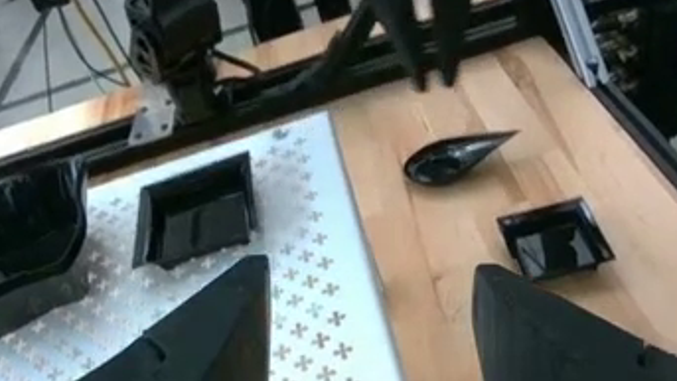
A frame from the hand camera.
- Hey, how wide's the small black plate @ column 196, row 218 (centimetres)?
- 6.1 cm
